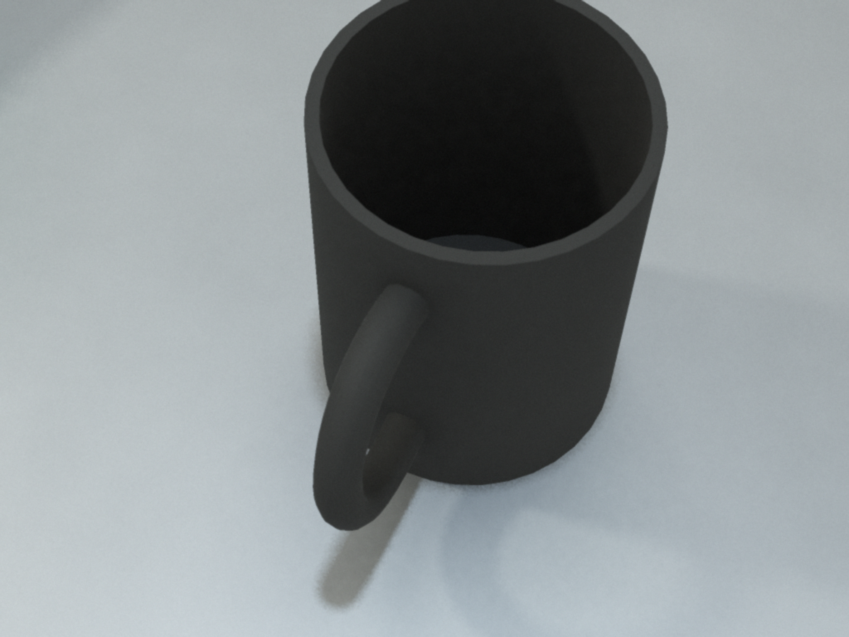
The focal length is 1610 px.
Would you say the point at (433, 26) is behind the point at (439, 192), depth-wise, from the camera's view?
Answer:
No
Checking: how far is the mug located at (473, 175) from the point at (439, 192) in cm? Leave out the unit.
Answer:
1.0
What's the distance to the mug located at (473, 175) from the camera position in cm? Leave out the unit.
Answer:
39.0
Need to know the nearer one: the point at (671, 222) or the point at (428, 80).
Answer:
point at (428, 80)
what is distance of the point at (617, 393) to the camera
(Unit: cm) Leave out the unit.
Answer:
39.3
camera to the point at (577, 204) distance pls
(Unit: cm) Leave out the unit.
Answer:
38.0
